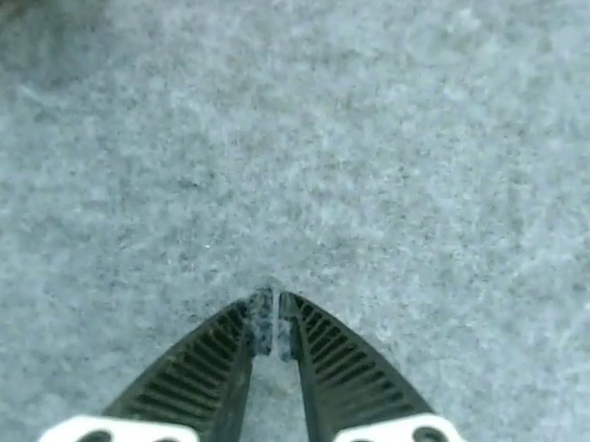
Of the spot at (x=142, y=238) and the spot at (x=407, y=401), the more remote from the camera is the spot at (x=142, y=238).
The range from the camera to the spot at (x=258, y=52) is 151 millimeters.
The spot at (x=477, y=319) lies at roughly 135 millimeters from the camera.
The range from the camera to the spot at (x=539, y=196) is 141 millimeters.
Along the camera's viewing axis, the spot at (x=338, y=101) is 147 millimeters out.
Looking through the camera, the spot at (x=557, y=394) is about 131 millimeters away.
